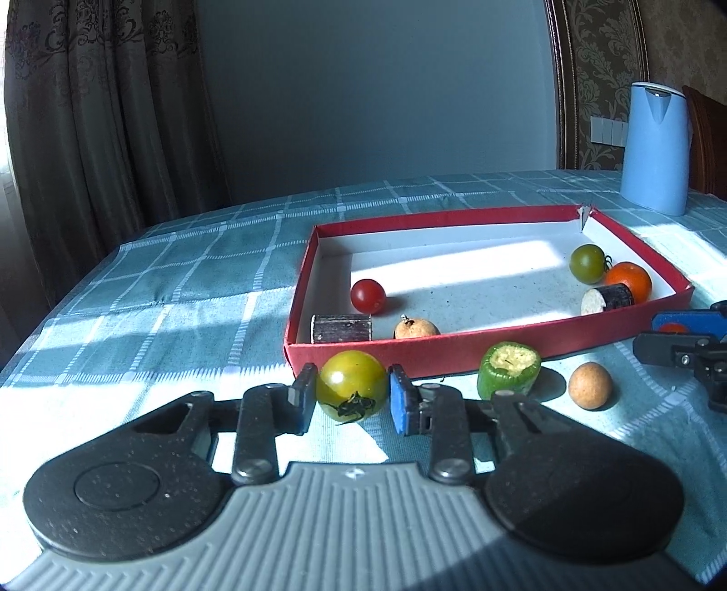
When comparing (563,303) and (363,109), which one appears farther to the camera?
(363,109)

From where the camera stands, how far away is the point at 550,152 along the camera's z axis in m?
0.937

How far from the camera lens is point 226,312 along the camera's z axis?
27.7cm

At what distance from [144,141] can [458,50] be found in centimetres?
100.7

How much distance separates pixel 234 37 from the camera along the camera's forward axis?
93.2 centimetres

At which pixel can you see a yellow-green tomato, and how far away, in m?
(351, 389), 0.134 m

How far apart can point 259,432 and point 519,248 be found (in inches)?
12.35

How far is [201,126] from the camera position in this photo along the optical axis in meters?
1.072

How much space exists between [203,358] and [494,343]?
7.63 inches

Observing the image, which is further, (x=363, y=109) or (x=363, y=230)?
(x=363, y=109)

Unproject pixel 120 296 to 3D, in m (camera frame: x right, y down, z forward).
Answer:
(-0.275, 0.010, 0.330)

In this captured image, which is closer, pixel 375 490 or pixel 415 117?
pixel 375 490

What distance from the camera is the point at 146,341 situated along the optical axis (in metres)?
0.248

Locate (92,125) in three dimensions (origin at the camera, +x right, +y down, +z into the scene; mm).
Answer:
(-625, -388, 556)

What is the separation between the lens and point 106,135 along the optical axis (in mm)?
603

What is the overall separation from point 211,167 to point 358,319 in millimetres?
1214

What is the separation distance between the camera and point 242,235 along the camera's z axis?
444mm

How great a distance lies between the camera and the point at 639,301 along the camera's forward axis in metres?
0.188
